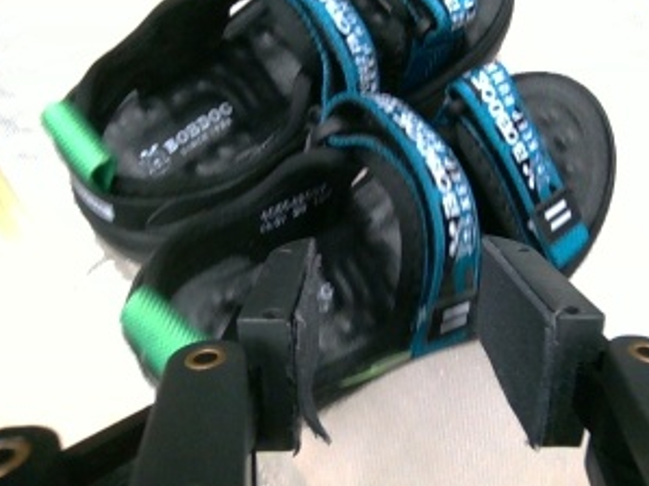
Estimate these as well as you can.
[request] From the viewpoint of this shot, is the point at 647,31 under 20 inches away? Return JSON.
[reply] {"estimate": true}
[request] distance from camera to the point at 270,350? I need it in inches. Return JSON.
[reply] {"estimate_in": 2.9}
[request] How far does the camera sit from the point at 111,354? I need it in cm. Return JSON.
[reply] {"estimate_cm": 38.7}
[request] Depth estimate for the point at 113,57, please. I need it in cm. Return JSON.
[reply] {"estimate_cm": 15.1}
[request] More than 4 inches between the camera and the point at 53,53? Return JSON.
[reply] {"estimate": true}
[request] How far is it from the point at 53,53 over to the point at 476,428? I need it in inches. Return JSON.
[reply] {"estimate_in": 9.7}
